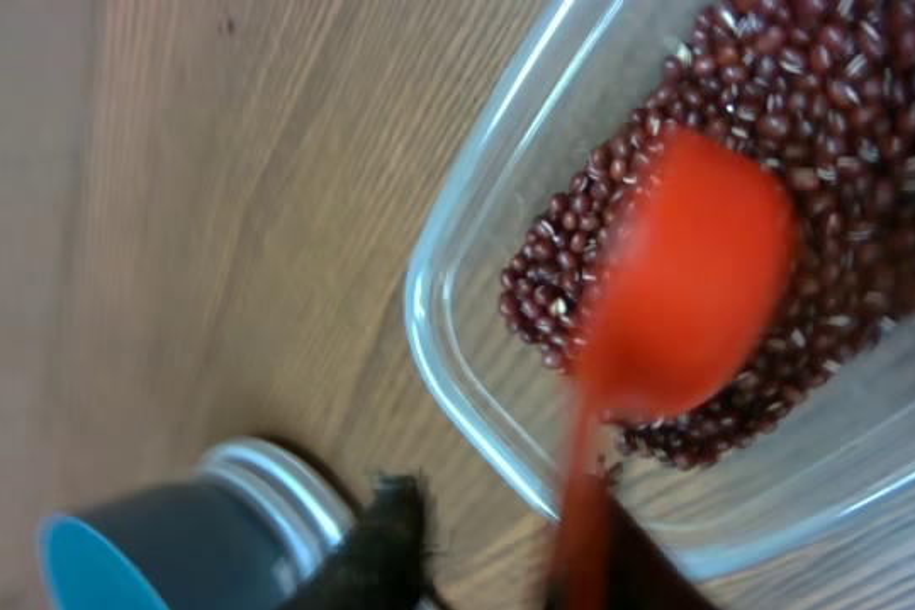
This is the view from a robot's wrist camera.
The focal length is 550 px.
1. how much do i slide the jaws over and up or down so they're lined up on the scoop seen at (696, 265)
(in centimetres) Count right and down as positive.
(4.5, -2.4)
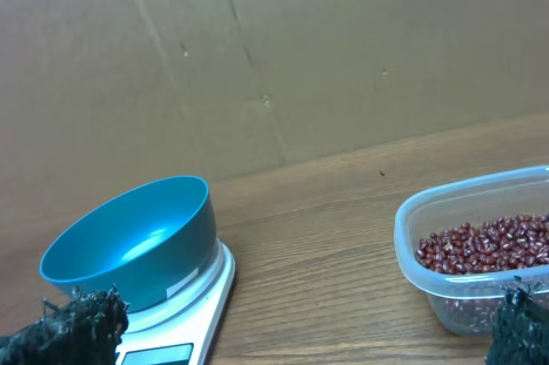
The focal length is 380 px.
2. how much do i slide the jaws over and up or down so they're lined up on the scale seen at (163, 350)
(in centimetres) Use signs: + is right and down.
(-12.9, 20.3)
